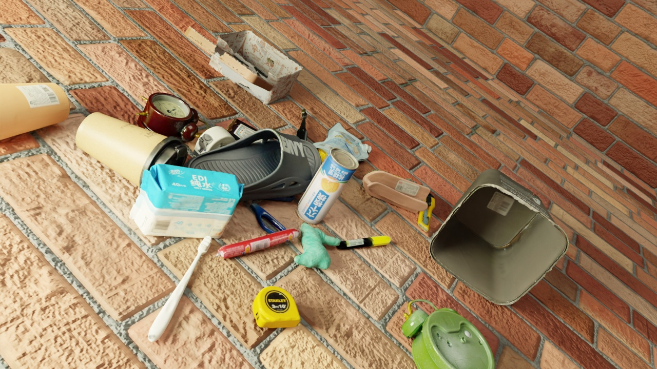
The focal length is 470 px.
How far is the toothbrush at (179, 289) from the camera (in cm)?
59.2
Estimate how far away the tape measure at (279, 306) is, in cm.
62.1
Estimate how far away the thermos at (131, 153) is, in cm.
68.1
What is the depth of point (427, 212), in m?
1.028
